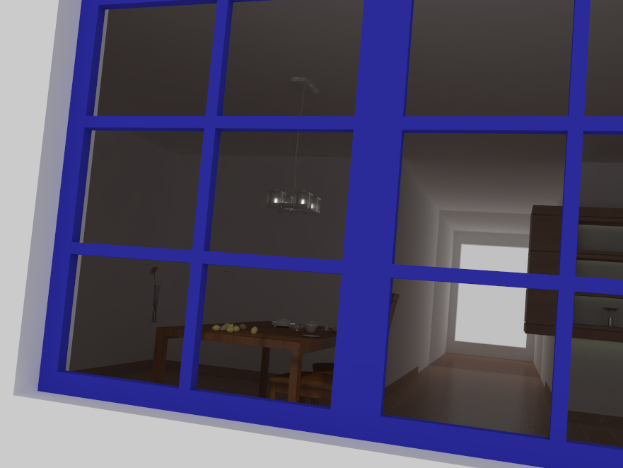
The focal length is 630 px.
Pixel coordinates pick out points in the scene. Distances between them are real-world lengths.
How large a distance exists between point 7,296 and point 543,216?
5.14m

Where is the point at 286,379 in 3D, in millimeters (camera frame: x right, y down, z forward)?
(-150, 877, 3780)

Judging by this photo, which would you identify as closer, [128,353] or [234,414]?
[234,414]

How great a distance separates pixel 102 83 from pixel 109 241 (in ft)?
6.16

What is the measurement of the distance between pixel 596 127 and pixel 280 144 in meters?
5.30

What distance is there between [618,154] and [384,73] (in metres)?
5.02

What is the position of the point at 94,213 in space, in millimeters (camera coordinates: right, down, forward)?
(-2084, -196, 6075)

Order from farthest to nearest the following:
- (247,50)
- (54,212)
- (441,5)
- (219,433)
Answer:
(247,50) > (441,5) > (54,212) > (219,433)

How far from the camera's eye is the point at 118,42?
405 centimetres

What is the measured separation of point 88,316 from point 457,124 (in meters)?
5.39

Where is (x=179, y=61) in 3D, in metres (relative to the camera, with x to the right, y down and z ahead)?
(-0.89, -1.17, 4.29)

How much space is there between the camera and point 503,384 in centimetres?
823

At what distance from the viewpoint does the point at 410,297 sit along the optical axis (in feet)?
25.3

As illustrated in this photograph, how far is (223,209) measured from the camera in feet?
23.7

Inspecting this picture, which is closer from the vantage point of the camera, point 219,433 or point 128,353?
point 219,433

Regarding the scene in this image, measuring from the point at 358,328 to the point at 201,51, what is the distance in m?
3.11

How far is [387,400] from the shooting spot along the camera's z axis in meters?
6.23

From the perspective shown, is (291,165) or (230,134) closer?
(230,134)

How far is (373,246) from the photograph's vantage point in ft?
4.64

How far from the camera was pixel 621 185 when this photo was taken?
598 cm

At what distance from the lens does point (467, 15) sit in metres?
3.23

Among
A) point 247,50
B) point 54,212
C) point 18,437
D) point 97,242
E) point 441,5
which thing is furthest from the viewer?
point 97,242

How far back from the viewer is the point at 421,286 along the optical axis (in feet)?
28.2
